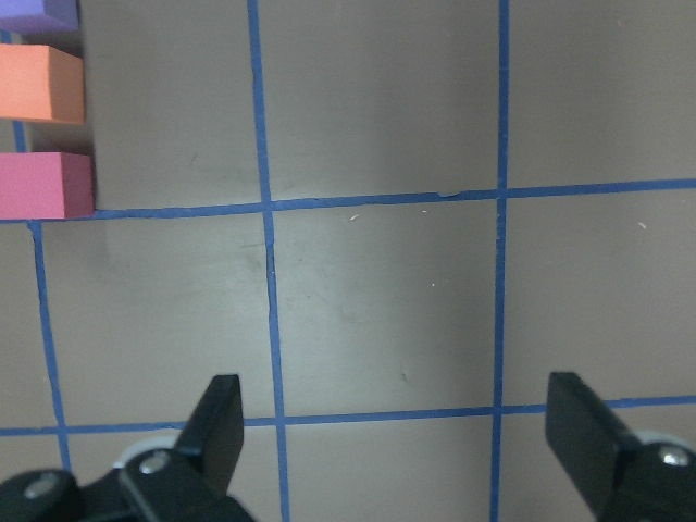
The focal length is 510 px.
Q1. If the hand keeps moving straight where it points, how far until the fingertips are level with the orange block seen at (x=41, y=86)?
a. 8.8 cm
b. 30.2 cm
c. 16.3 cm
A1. b

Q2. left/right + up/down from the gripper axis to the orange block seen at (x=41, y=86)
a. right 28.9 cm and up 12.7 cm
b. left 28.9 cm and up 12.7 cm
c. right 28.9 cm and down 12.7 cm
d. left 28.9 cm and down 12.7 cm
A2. b

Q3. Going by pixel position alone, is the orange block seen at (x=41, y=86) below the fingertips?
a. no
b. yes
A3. a

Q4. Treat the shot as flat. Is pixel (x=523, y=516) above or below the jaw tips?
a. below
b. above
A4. a

